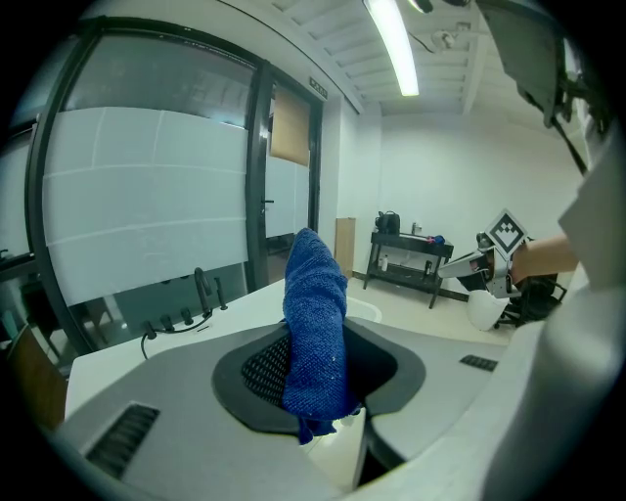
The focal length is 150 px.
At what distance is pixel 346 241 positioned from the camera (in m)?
1.930

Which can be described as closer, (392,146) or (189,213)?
(189,213)

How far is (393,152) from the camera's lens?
5.537 ft

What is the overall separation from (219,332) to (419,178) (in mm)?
2540

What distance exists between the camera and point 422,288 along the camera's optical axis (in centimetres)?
179.2

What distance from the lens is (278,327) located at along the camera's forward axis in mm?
89

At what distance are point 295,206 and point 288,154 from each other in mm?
546

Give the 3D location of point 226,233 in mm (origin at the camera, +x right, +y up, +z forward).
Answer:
(-683, 136, 1057)

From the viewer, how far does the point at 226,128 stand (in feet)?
2.725

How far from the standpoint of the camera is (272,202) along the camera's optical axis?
1.248 meters

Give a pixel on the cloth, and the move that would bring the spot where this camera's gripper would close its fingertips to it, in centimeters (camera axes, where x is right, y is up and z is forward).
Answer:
[315,332], offset (-0.7, 0.4, -2.7)

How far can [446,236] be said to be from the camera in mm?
1558

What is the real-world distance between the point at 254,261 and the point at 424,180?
7.410 feet

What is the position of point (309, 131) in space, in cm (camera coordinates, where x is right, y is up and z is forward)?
(-4.5, 136.1, 141.6)

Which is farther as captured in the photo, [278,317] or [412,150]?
[412,150]

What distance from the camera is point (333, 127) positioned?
56.07 inches

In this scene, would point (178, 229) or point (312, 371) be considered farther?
point (178, 229)

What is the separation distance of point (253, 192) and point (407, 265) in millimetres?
2032
